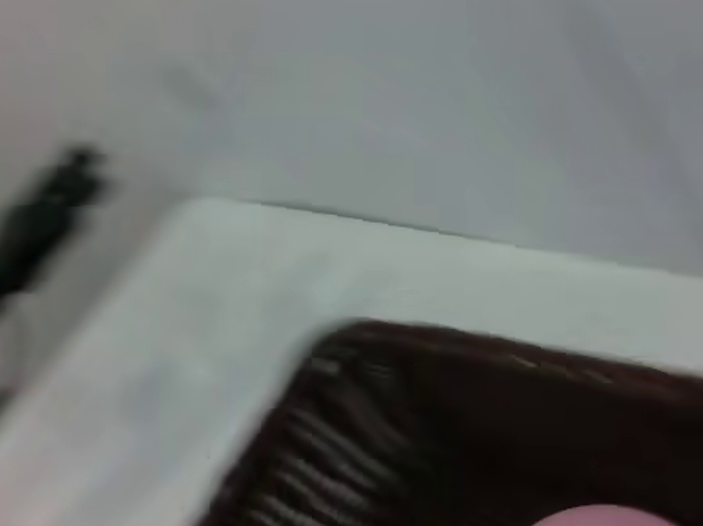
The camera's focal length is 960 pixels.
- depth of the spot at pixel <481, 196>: 19.8 in
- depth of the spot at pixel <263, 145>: 22.8 in
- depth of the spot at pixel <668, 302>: 18.1 in
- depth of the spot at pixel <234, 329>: 24.5 in
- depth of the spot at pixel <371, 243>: 23.5 in
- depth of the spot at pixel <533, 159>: 17.7 in
